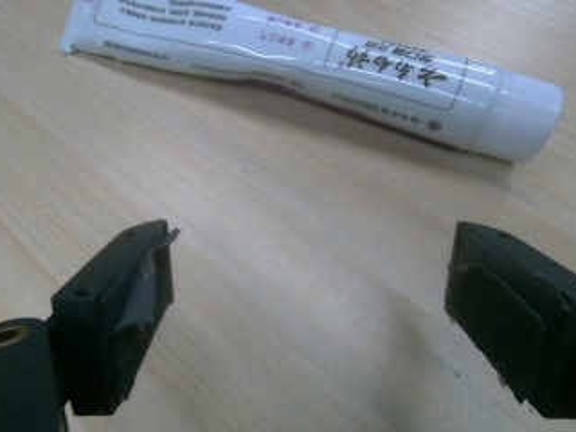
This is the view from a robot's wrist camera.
What distance separates the tube at column 315, row 69 from the camera?
13.7 cm
how far is the tube at column 315, row 69 from pixel column 407, row 332 in real life
9.2 cm
What's the distance from my viewpoint to pixel column 33, row 89?
16.3 cm
Tell which is farther away: pixel column 564, row 292 or pixel column 350, row 400.
pixel column 350, row 400
What is the distance between the camera and pixel column 526, row 297?
7.0 cm
Can you tell how far pixel column 465, row 45 is from the camera?
17.7 cm
Depth reading at pixel column 407, row 332?
12.0 cm
At what distance from the camera does pixel column 65, row 324 appear?
6.1 cm
